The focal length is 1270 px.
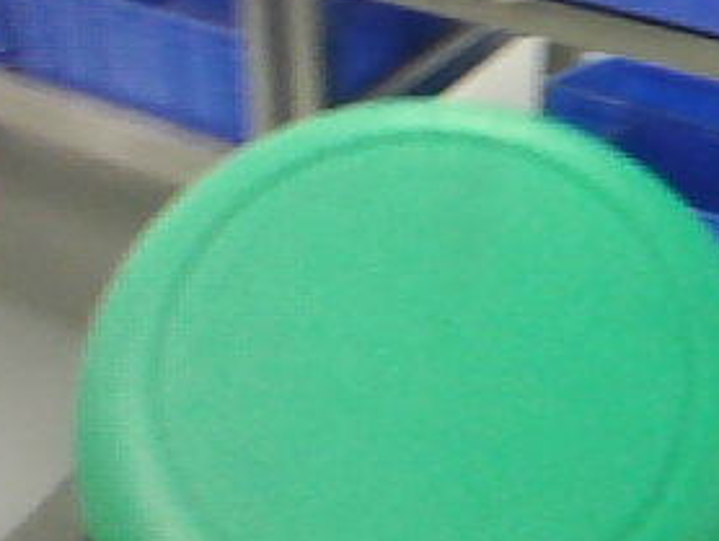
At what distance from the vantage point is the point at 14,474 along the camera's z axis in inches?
63.44

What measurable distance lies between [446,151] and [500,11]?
1096mm

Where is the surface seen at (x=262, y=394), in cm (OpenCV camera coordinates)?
(-0.6, 0.7, 7.5)

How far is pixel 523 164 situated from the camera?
81 millimetres

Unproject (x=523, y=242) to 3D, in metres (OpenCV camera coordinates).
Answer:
(0.010, -0.002, 0.079)

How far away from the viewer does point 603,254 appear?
78 mm

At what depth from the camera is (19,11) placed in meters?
1.607

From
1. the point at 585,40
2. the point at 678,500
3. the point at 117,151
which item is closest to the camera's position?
the point at 678,500

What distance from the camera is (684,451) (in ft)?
0.231

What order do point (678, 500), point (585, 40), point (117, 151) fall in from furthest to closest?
point (117, 151) > point (585, 40) > point (678, 500)

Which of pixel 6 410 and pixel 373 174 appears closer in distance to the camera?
pixel 373 174

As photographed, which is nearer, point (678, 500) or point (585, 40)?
point (678, 500)

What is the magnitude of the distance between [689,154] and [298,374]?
1.579 metres

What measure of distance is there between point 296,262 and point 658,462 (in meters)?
0.024

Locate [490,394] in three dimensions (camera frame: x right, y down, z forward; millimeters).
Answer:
(7, 7, 74)

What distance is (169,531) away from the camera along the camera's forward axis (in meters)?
0.071

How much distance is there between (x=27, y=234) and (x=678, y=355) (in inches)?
81.09

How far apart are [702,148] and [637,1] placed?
1.858ft

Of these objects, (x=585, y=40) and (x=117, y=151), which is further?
(x=117, y=151)

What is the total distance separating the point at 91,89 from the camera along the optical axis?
5.268ft

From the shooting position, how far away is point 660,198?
0.081 m

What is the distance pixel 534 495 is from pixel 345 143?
0.026m

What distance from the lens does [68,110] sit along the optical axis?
1588 mm
